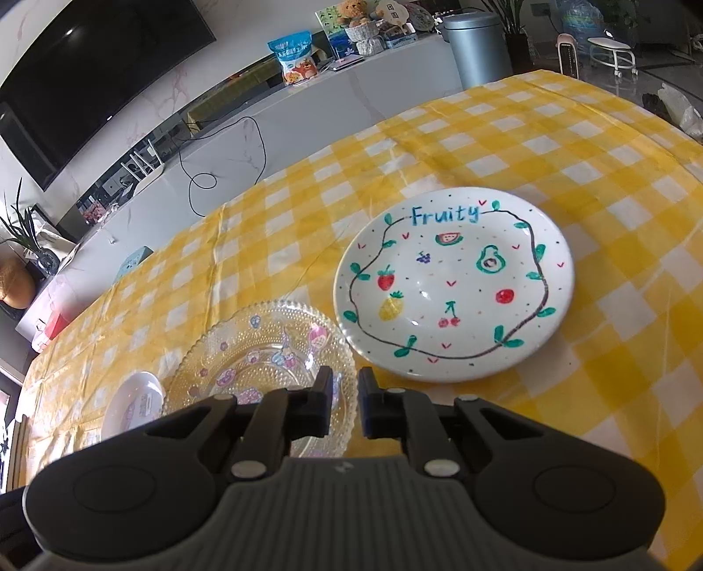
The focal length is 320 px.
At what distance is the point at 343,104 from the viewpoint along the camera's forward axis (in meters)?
1.20

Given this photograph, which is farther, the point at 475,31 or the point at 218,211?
the point at 475,31

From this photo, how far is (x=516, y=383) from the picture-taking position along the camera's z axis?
140mm

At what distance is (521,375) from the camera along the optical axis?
14.1 cm

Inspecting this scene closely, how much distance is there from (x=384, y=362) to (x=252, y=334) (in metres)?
0.10

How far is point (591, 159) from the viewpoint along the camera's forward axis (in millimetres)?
203

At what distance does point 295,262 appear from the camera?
26.2cm

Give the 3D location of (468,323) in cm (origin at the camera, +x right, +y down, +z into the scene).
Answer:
(6.5, 1.5, 16.5)

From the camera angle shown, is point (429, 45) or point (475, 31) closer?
point (475, 31)

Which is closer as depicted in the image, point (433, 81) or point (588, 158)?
point (588, 158)

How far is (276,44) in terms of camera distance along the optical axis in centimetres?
112.6

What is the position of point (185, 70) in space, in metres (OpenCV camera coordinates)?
(-0.726, -1.020, 1.099)

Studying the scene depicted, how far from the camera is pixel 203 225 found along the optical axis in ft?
1.28

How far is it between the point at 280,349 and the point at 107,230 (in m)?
1.58

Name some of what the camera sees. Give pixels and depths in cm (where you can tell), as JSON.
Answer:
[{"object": "snack bag", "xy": [296, 57], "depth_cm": 116.4}, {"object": "clear glass plate", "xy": [263, 351]}, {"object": "long white counter", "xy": [307, 114], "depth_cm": 119.9}]

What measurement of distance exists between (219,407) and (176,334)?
225 millimetres

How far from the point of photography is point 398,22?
1.08 meters

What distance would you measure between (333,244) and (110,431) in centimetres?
25.8
